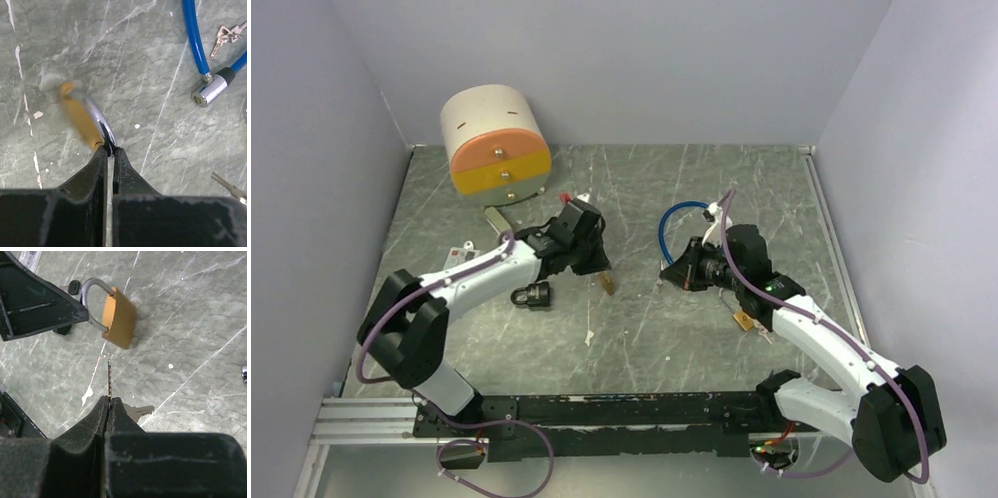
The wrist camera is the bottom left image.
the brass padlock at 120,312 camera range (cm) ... 28.1
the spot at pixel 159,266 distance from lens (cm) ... 29.9
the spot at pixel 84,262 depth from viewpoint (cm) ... 39.1
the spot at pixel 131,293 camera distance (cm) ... 32.5
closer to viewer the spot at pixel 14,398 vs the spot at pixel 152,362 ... spot at pixel 152,362
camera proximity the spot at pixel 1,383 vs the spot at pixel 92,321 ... spot at pixel 92,321
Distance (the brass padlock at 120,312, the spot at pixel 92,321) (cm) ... 4.5
